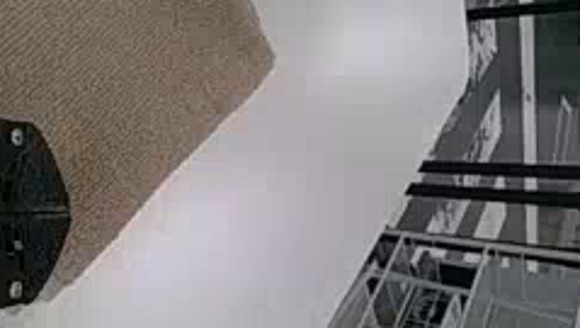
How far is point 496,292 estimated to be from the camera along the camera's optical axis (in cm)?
203.6

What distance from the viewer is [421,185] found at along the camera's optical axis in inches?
94.52

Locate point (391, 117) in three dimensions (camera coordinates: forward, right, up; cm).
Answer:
(55.9, 10.3, 4.6)

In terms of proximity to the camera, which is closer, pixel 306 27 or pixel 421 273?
pixel 306 27

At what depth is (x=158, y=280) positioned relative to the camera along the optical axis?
29.0 cm

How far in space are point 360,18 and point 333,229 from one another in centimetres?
18.9

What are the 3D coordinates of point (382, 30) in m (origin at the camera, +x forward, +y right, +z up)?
(0.524, 0.086, 0.126)

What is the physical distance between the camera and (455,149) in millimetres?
3466

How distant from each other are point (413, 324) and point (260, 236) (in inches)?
87.40

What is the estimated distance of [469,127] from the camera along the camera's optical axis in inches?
146.19

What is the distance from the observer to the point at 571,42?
730.7cm

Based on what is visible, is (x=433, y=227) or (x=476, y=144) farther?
(x=476, y=144)

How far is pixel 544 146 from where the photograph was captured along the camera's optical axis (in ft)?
20.528

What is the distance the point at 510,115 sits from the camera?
4.767m

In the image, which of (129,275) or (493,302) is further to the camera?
(493,302)

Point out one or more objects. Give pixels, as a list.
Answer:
- towel (88,54)

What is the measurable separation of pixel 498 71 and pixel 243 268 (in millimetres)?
4322

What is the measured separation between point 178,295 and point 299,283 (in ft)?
0.452
